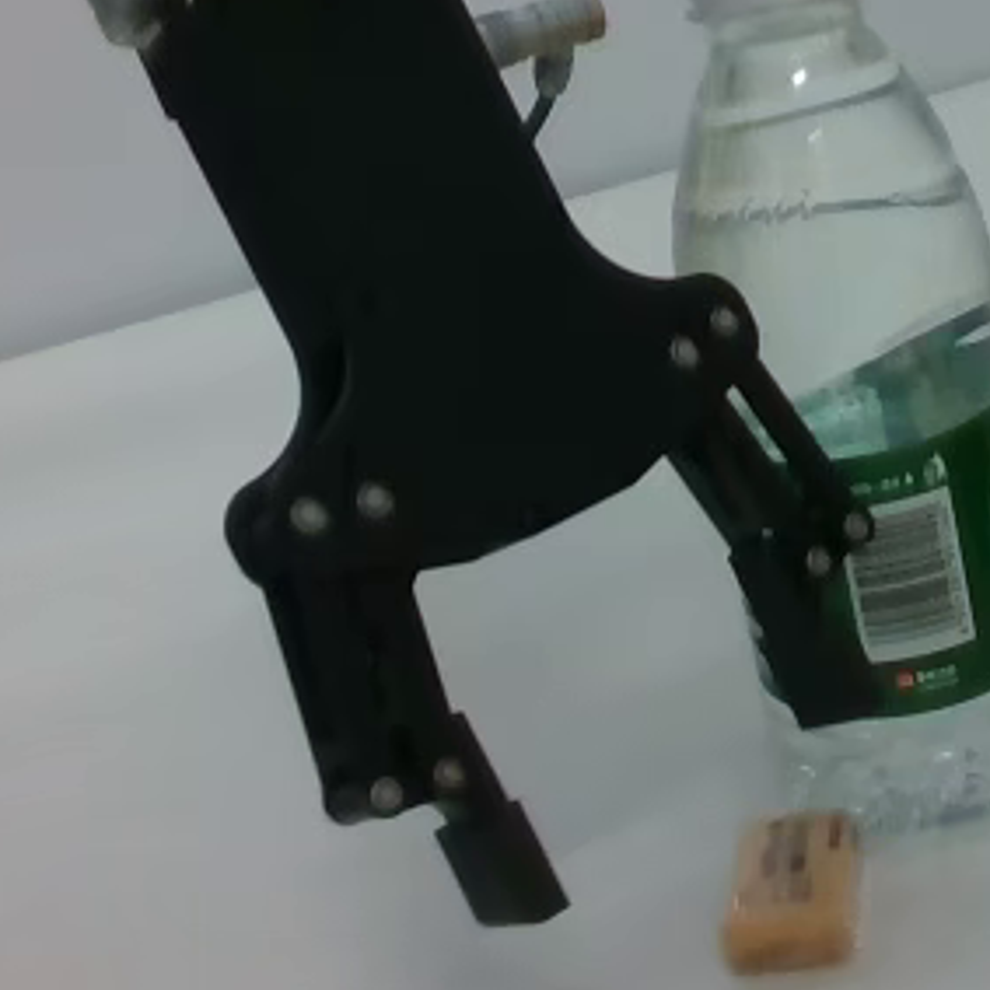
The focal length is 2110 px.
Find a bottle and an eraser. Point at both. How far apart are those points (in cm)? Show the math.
Bottle: at (865, 498), depth ≈ 37.9 cm
Eraser: at (792, 893), depth ≈ 37.4 cm
Difference across the image ≈ 7.1 cm
Depth difference = 37.9 - 37.4 = 0.5 cm
Straight-line distance = √(difference across the image² + depth difference²) = √(7.1² + 0.5²) = 7.1 cm
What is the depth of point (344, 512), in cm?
30.9
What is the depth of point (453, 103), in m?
0.309
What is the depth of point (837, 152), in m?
0.371
